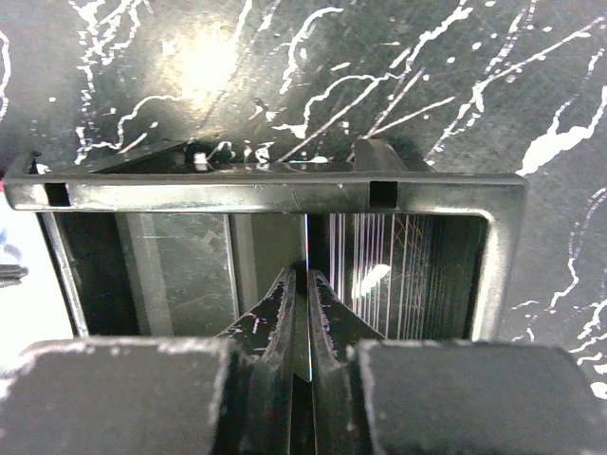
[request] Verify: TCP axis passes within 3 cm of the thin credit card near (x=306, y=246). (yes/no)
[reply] yes
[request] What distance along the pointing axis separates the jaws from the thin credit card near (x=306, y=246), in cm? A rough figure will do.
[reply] 3 cm along the approach axis.
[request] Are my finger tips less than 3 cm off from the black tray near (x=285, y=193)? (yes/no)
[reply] no
